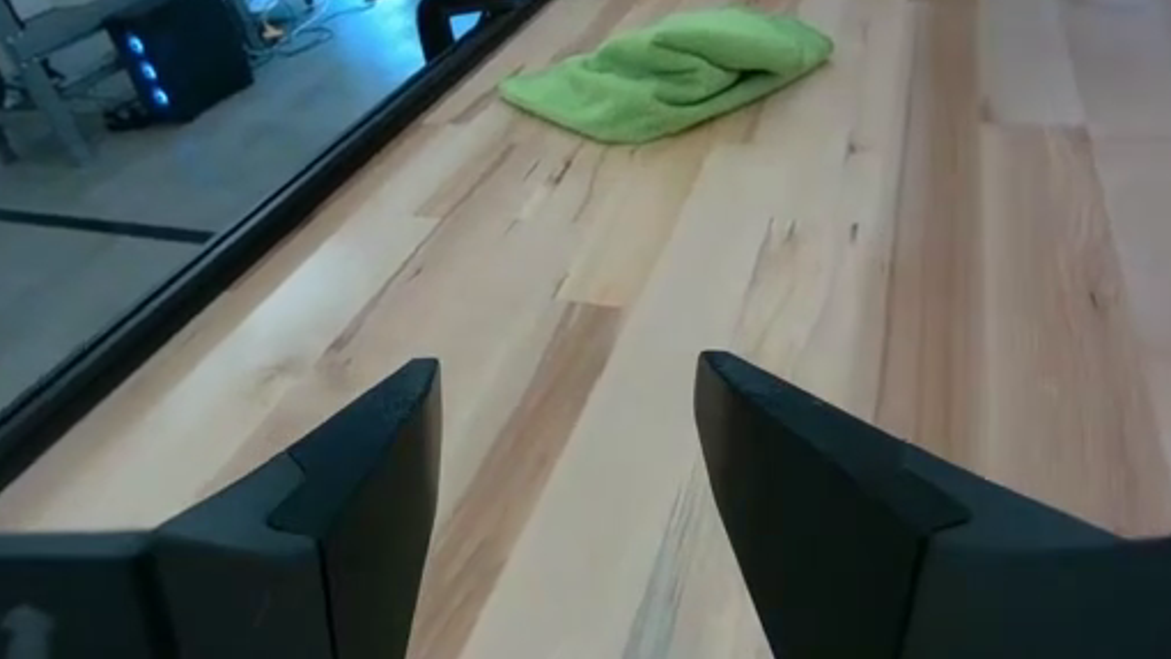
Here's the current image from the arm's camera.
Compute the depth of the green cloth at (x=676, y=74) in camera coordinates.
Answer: Somewhere near 43.9 centimeters.
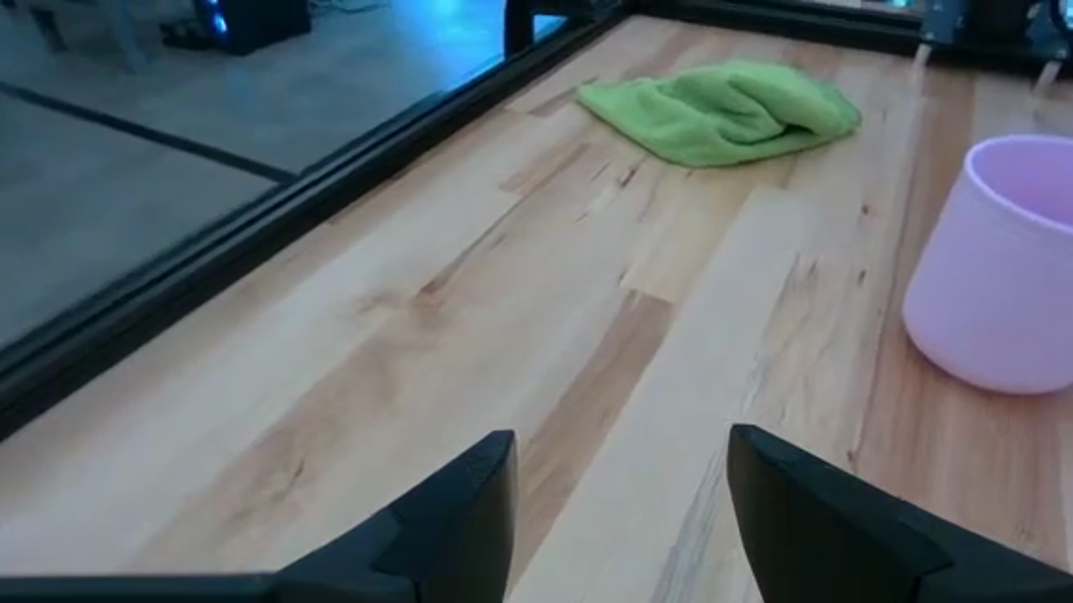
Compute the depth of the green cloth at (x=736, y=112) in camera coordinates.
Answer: Somewhere near 42.7 centimeters.
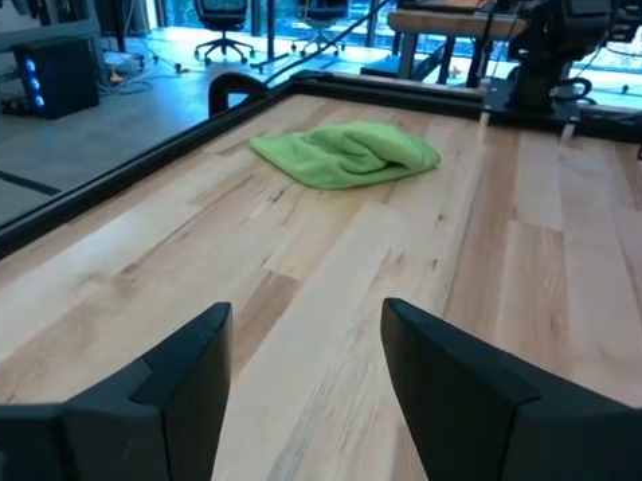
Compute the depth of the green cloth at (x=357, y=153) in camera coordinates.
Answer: Somewhere near 44.6 centimeters.
